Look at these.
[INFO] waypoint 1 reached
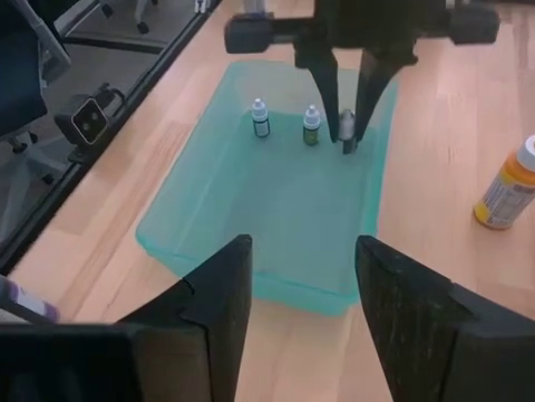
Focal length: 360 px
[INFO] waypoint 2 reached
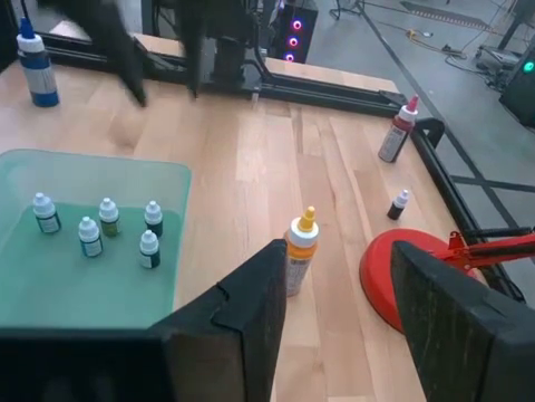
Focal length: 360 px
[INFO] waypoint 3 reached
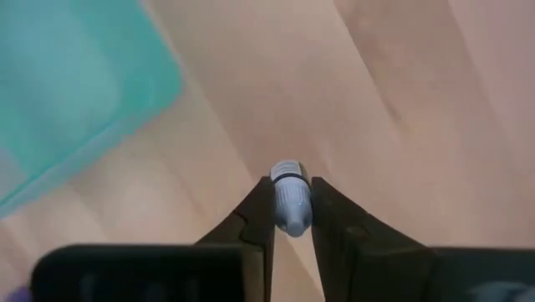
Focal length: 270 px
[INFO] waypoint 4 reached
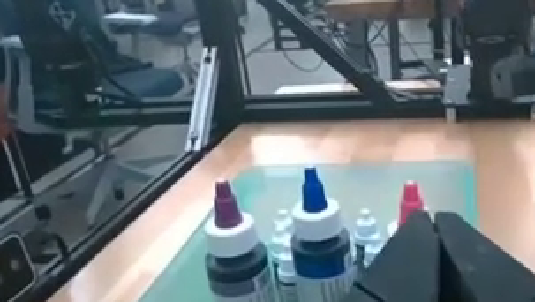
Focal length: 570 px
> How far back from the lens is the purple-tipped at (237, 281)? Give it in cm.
31.7 cm
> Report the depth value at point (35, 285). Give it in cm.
47.3 cm
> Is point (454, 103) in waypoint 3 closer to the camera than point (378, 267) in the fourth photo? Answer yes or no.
no
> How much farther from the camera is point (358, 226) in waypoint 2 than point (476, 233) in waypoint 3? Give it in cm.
33.3 cm
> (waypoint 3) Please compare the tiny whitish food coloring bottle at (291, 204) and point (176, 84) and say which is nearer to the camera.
the tiny whitish food coloring bottle at (291, 204)
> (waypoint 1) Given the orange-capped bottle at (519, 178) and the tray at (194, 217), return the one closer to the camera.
the orange-capped bottle
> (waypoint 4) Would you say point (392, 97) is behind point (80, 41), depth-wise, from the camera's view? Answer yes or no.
no
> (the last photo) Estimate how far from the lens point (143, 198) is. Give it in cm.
62.5 cm
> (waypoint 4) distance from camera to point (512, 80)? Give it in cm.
27.7 cm
